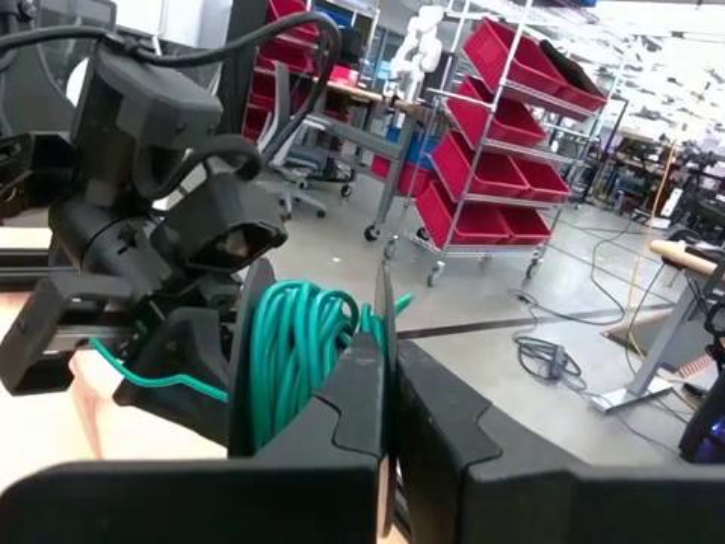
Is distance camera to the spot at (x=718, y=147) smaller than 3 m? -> no
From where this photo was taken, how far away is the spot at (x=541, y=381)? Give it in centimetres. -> 234.3
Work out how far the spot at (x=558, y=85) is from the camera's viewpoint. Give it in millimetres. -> 2979
